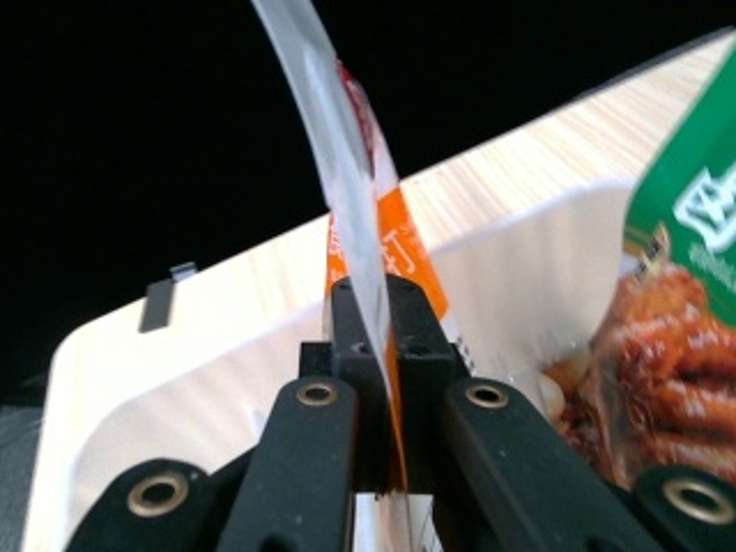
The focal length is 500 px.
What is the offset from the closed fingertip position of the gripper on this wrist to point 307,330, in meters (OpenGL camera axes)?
(-0.022, -0.014, -0.079)

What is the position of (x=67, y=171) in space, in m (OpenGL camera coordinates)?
(-0.477, 0.167, -0.751)

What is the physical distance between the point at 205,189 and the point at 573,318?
29.14 inches

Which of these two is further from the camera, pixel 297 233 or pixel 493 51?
pixel 493 51

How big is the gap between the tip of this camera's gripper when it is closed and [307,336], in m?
0.09

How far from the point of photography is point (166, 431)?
19.5 cm

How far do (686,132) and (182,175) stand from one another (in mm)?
784

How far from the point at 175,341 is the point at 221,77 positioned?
21.63 inches

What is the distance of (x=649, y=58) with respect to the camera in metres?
1.06

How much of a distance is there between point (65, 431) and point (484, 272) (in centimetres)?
27.2

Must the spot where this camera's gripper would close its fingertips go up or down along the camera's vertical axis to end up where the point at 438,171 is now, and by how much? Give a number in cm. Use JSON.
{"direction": "up", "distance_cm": 8.1}

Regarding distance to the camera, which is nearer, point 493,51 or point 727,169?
point 727,169

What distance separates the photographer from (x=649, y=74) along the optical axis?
37.3cm

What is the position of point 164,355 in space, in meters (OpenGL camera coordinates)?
(-0.134, -0.052, -0.318)

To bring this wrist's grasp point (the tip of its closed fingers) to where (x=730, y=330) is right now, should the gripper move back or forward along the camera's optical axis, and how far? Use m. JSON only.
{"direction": "forward", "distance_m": 0.030}

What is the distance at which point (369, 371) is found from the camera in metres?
0.08

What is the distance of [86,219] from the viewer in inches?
32.08

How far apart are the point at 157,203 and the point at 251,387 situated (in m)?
0.73

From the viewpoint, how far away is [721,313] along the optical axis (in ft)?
0.48

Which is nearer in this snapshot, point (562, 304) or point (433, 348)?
point (433, 348)

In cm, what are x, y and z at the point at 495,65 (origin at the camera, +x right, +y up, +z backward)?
(22.3, 37.1, -90.3)

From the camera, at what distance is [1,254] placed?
80.5cm

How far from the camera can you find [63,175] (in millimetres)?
754

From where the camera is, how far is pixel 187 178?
2.715ft

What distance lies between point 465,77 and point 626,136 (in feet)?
2.00

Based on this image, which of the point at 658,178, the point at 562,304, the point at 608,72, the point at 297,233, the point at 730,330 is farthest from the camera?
the point at 608,72

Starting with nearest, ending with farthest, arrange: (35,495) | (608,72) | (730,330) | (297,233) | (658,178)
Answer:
1. (730,330)
2. (658,178)
3. (35,495)
4. (297,233)
5. (608,72)
